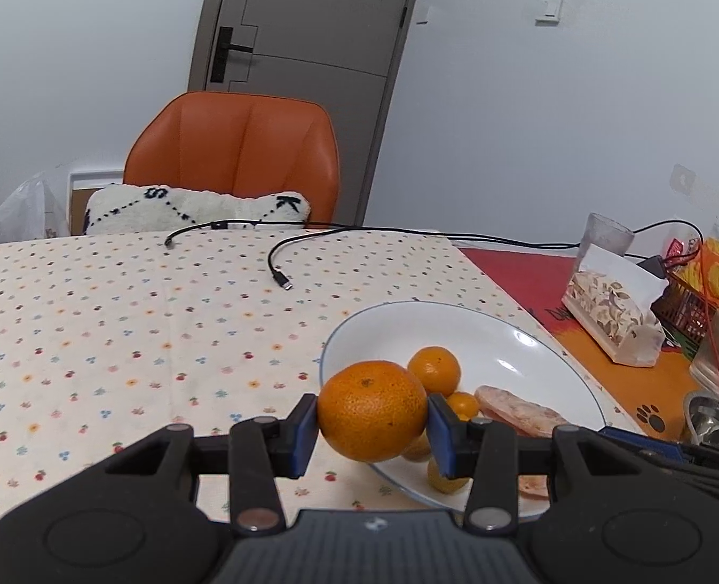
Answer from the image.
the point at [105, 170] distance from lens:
52.6 in.
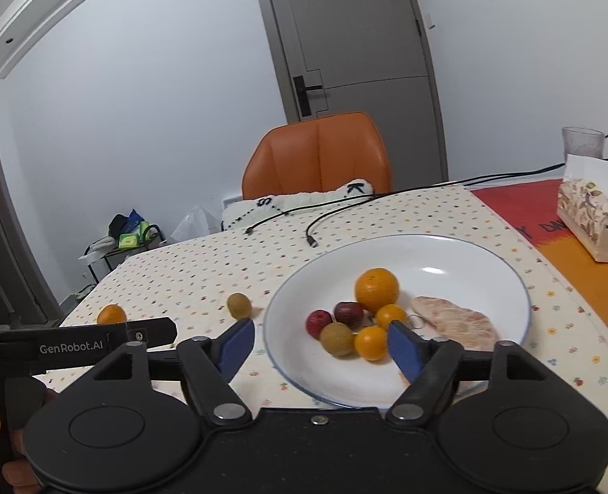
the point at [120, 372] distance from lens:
2.9 in.
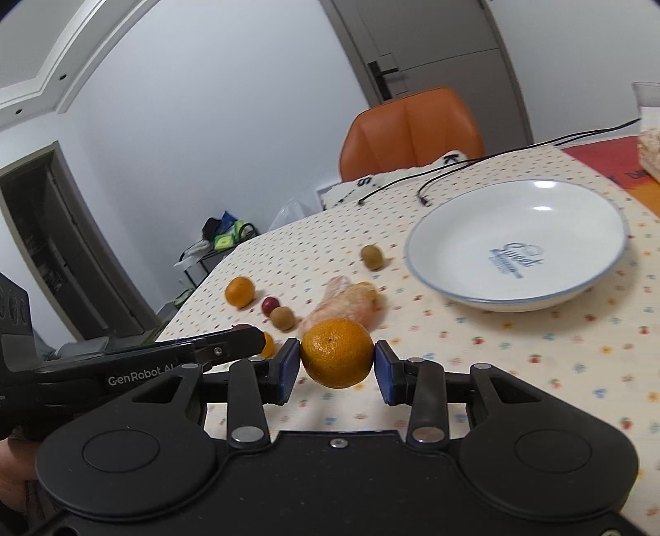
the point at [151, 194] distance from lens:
80.0 in.
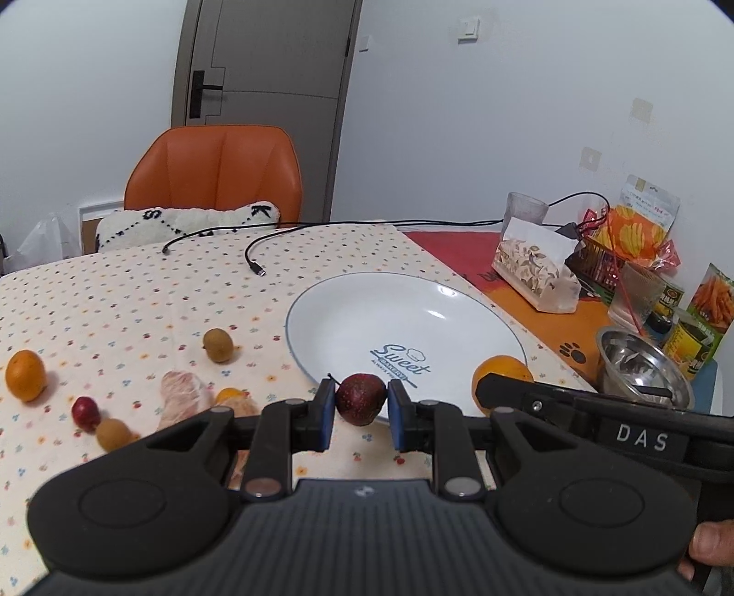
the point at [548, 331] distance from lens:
15.7 in.
